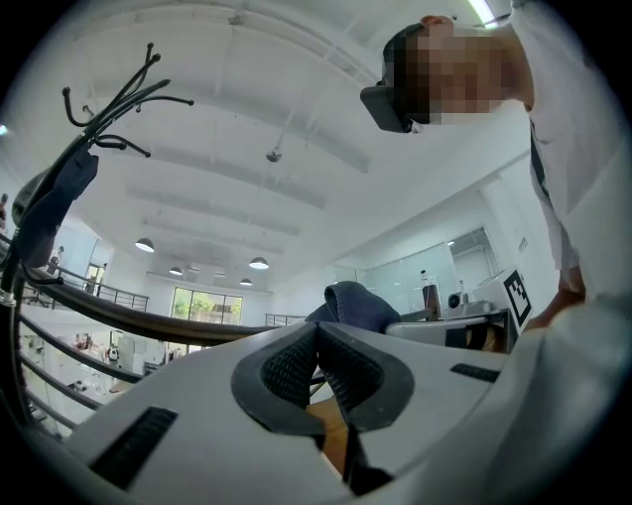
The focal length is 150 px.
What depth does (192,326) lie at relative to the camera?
35.4 centimetres

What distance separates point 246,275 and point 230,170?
4710mm

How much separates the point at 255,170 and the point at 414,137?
3.578 meters

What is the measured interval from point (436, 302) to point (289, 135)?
146.37 inches

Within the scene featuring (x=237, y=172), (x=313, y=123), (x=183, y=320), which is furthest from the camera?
(x=237, y=172)

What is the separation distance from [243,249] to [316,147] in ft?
15.135

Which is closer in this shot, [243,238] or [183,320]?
[183,320]

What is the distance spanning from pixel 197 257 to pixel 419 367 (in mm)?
7869

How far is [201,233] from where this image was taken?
4.739 metres

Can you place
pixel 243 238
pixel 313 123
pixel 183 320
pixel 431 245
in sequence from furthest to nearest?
pixel 243 238, pixel 431 245, pixel 313 123, pixel 183 320

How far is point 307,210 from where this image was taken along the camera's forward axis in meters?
4.507

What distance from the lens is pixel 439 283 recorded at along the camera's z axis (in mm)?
3417

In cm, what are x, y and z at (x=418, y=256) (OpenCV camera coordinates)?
(316.6, 12.3, 413.7)

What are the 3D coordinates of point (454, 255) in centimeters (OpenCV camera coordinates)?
(412.6, 8.9, 352.8)

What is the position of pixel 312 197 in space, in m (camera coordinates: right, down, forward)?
(-0.114, -1.570, 4.164)

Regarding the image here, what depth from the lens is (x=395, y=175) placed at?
8.556 ft

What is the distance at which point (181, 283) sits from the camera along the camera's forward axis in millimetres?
5331

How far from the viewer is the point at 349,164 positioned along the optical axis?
9.564 ft

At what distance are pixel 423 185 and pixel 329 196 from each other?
8.291 ft

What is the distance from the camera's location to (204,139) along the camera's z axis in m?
2.268

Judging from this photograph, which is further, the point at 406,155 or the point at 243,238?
the point at 243,238

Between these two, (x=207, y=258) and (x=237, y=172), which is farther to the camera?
(x=207, y=258)

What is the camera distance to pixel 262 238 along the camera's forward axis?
5440 millimetres
